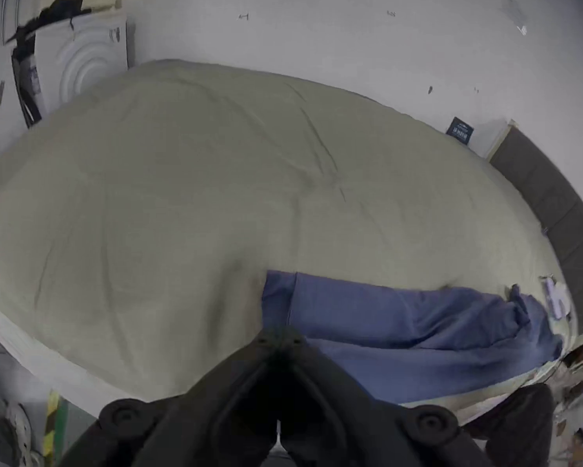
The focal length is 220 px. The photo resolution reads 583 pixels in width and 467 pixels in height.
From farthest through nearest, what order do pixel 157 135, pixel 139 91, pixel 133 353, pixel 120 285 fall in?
pixel 139 91 > pixel 157 135 > pixel 120 285 > pixel 133 353

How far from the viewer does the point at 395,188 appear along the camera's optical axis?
391 millimetres

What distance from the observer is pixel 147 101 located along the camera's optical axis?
42.3 centimetres

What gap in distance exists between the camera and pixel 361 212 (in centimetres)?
31.9

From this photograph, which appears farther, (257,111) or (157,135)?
(257,111)

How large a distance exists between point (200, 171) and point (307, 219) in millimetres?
169

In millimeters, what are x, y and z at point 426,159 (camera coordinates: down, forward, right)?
(-218, 557, 398)

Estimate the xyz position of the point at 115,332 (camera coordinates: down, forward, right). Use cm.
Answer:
(9.3, 15.1, -16.4)

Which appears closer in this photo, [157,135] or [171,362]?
[171,362]

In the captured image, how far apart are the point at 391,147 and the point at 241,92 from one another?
440mm

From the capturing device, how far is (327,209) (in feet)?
1.00

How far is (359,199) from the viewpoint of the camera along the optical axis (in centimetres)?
33.8

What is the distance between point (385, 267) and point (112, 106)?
27.69 inches

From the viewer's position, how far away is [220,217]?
0.26m

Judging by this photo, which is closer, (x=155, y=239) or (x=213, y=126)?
(x=155, y=239)

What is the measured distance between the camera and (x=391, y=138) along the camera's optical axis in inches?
22.49

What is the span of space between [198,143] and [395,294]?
0.37m

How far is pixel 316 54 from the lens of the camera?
0.81m

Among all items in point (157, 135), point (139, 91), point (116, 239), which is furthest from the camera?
point (139, 91)

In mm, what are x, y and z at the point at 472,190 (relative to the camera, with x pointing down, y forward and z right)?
(-134, 540, 567)

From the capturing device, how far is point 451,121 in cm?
95.5

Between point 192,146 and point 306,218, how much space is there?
226 mm

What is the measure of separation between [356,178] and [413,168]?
224 mm
